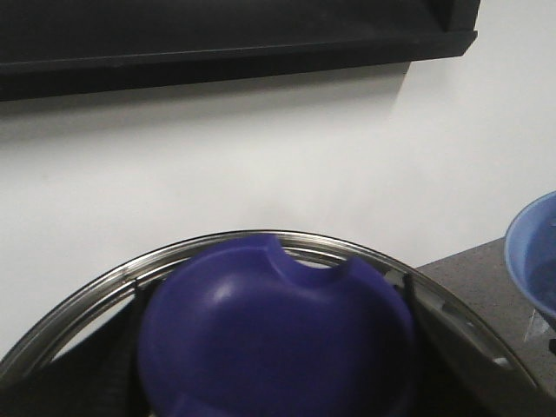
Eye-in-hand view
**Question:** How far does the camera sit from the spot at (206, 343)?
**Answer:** roughly 9.7 centimetres

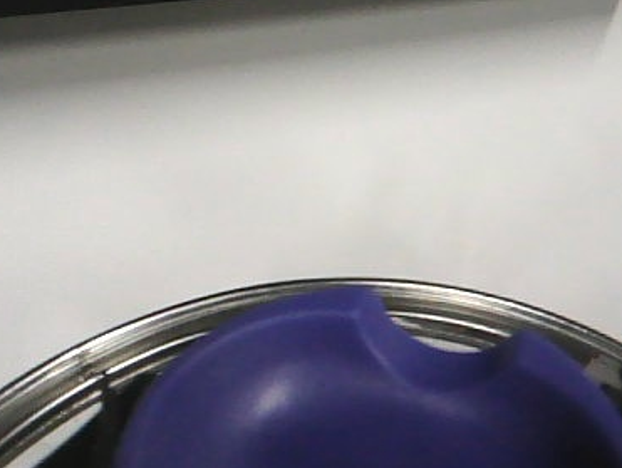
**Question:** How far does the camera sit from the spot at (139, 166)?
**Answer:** roughly 38.5 centimetres

